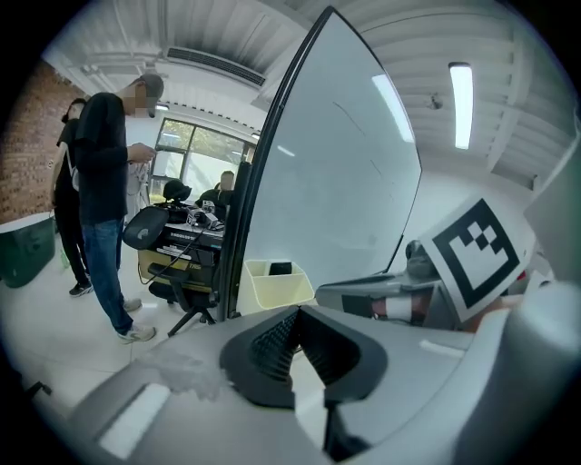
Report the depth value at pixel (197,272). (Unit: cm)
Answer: Roughly 67.7cm.
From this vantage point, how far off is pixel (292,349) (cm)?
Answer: Maybe 8.9cm.
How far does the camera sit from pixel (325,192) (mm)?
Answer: It's 299mm away.
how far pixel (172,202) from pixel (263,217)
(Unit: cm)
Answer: Just about 92.2cm.
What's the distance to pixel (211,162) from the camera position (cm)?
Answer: Close to 291.3cm.
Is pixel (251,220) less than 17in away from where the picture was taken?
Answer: yep
